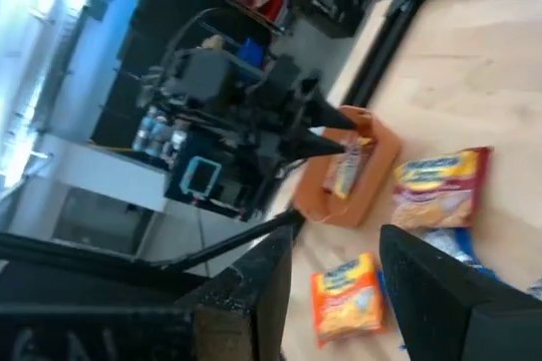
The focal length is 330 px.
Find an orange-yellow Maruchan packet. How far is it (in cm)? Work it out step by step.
Pixel: (345, 289)
Endpoints: (338, 267), (353, 333)
Size in the image = sqrt((353 - 338)**2 + (333 - 267)**2) = 68 px
Real size ~ 10.1 cm
Depth = focal length * real size / size in the image = 330 * 10.1 / 68 = 49.0 cm
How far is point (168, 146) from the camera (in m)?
2.675
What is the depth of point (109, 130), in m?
4.208
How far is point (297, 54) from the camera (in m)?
3.719
